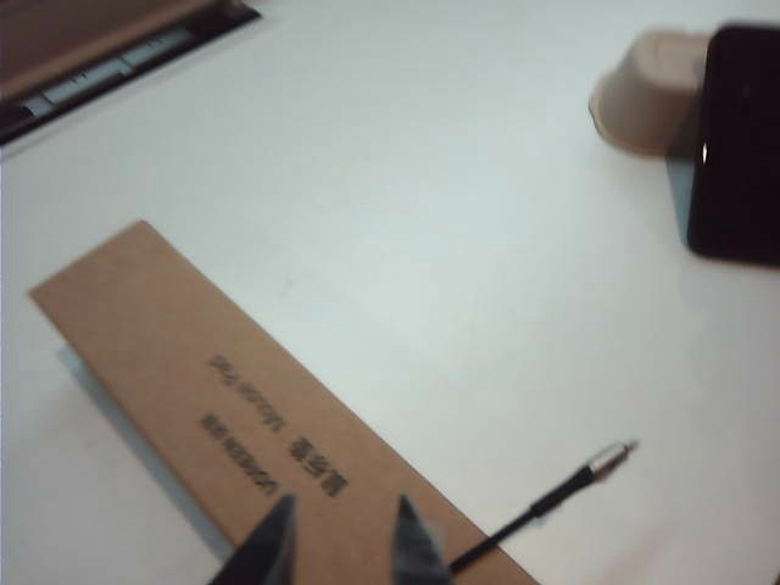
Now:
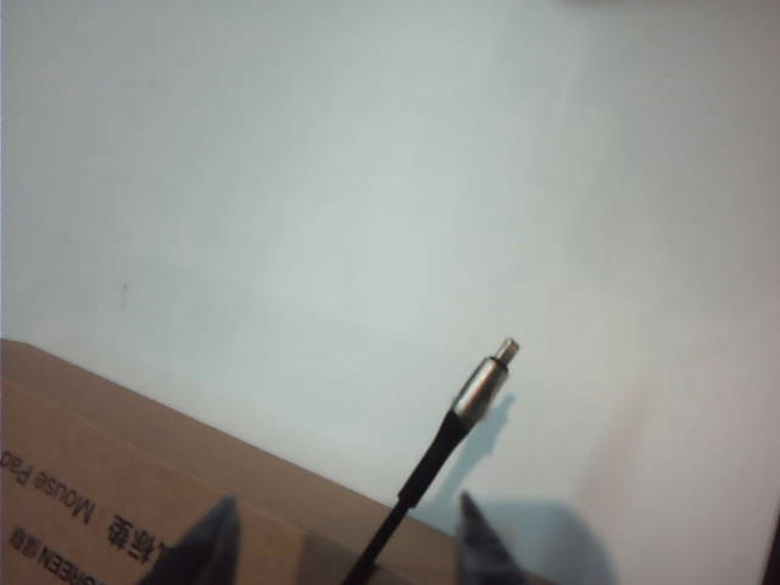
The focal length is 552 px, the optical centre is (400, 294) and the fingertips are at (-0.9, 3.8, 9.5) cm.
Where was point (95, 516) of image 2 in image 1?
[284, 430]
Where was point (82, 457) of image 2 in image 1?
[286, 386]
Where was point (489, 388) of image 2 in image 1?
[613, 463]
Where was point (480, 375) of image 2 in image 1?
[612, 452]
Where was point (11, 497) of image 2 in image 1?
[214, 390]
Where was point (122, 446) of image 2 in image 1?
[321, 392]
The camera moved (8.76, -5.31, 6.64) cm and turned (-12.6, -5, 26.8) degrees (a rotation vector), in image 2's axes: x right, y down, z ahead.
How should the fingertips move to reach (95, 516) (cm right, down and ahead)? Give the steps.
In image 1: (284, 430)
Lens distortion: small
Corrected for the turn = (284, 430) rotated by (12.6, 5, -26.8) degrees = (378, 334)
Shift in x = 378 - 95 = 283 px
Pixels from centre = 378 - 400 = -22 px
Depth = (focal length * move right - pixels from centre * move ahead) / shift = (552 * 8.76 - (-22) * 6.64) / 283 = (4835.52 - (-146.08)) / 283 = 4981.6 / 283 = 17.6 cm
Right of the camera = (x - centre x) * depth / focal length = (95 - 400) * 17.6 / 552 = -9.7 cm
Down from the camera = (y - centre y) * depth / focal length = (516 - 294) * 17.6 / 552 = 7.1 cm
From the fingertips = (right, down, depth) - fingertips = (-9.7, 7.1, 17.6) - (-0.9, 3.8, 9.5) = (-8.8, 3.3, 8.1) cm
Between the fingers? no
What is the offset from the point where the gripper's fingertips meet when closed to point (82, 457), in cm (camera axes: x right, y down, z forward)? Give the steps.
In image 1: (286, 386)
Lens distortion: small
Corrected for the turn = (286, 386) rotated by (12.6, 5, -26.8) degrees = (360, 297)
Shift in x = 360 - 82 = 278 px
Pixels from centre = 360 - 400 = -40 px
Depth = (focal length * move right - pixels from centre * move ahead) / shift = (552 * 8.76 - (-40) * 6.64) / 278 = (4835.52 - (-265.6)) / 278 = 5101.12 / 278 = 18.3 cm
Right of the camera = (x - centre x) * depth / focal length = (82 - 400) * 18.3 / 552 = -10.5 cm
Down from the camera = (y - centre y) * depth / focal length = (457 - 294) * 18.3 / 552 = 5.4 cm
From the fingertips = (right, down, depth) - fingertips = (-10.5, 5.4, 18.3) - (-0.9, 3.8, 9.5) = (-9.6, 1.6, 8.8) cm
Between the fingers? no
